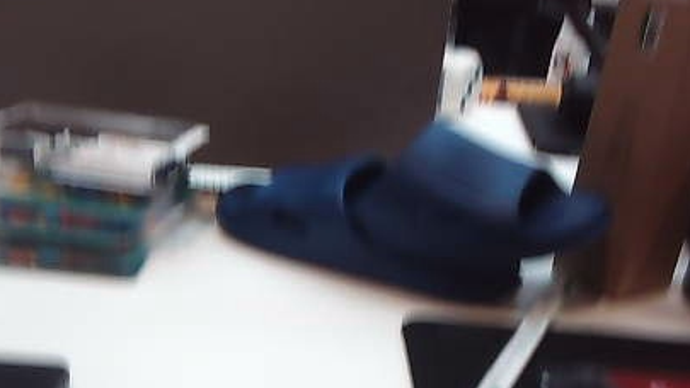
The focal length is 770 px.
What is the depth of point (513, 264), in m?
0.56
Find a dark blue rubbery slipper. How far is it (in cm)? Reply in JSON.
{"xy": [440, 220], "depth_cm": 56.8}
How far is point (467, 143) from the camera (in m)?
0.59
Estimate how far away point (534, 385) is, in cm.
48.2
